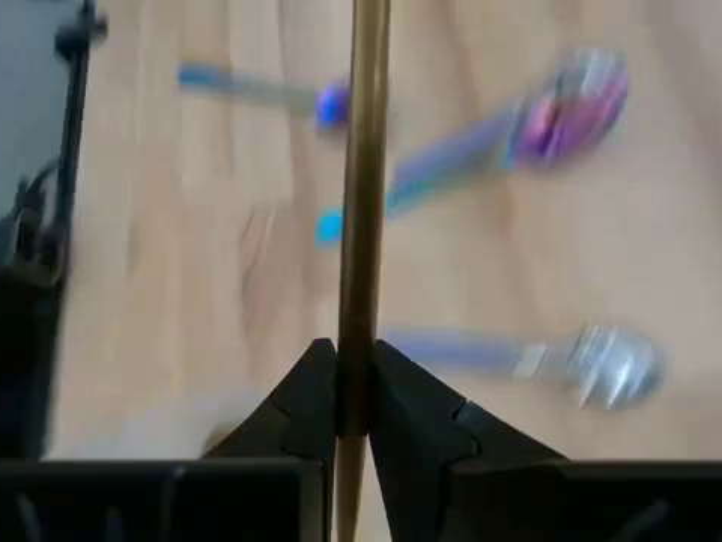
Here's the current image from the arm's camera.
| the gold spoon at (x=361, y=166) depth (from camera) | 3.6 inches |
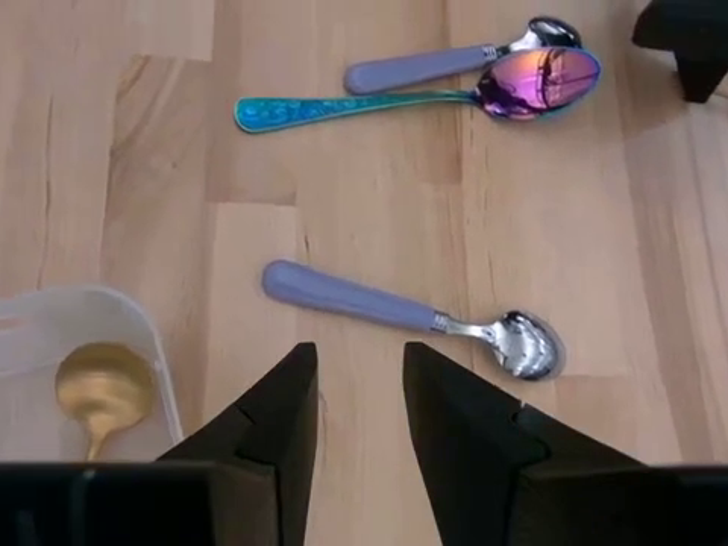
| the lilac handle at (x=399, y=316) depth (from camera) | 9.6 inches |
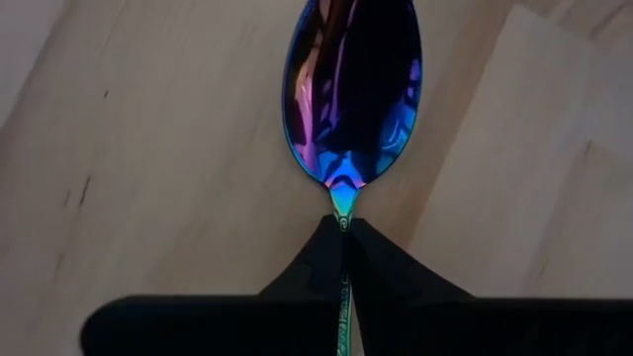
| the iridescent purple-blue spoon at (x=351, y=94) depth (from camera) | 3.8 inches |
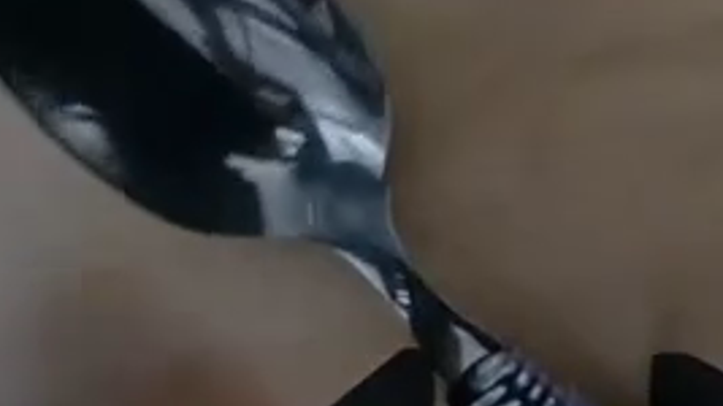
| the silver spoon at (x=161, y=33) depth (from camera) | 3.6 inches |
